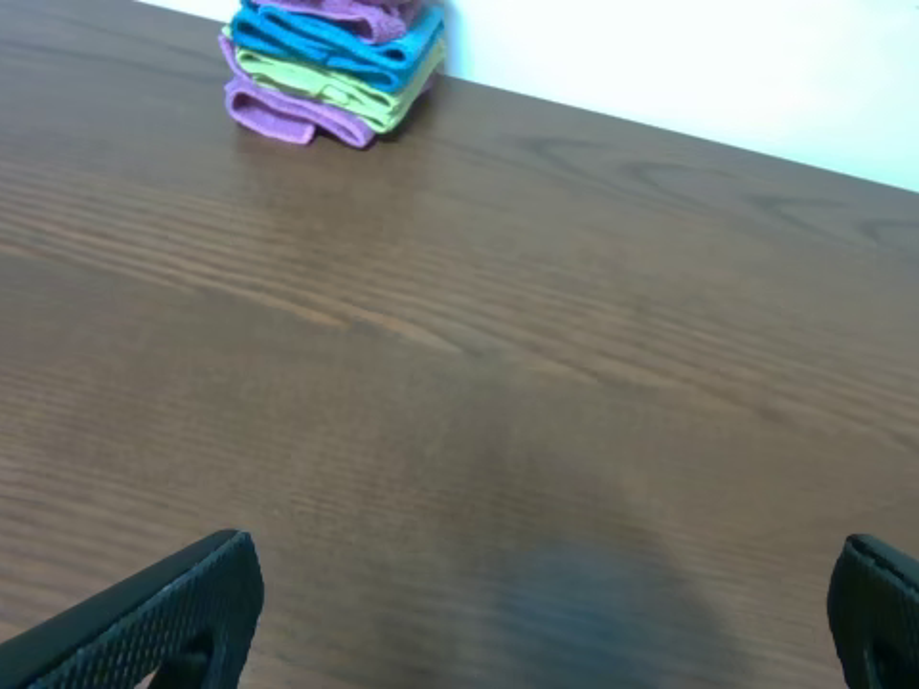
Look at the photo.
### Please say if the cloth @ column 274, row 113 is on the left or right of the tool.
Left

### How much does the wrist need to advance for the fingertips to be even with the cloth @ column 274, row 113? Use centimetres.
39.5 cm

